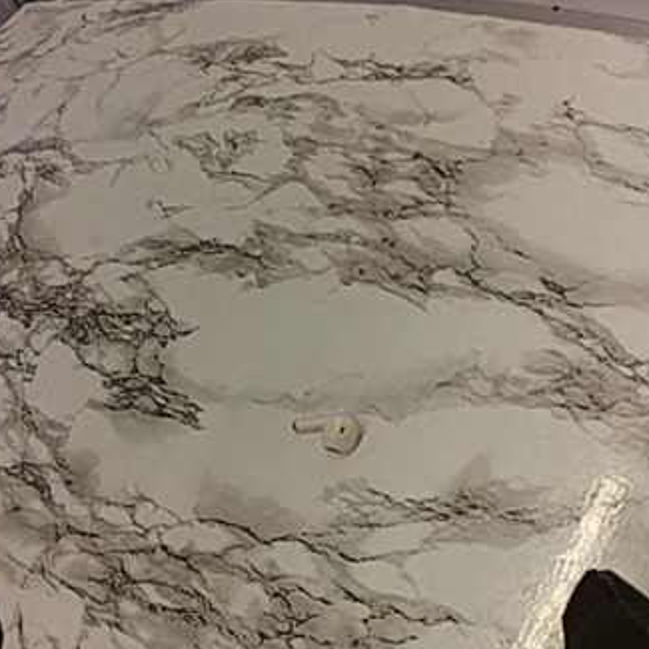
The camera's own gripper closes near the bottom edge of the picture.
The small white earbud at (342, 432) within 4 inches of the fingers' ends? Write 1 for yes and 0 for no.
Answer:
0
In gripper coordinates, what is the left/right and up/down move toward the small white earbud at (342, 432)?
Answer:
right: 1.1 inches, down: 3.9 inches
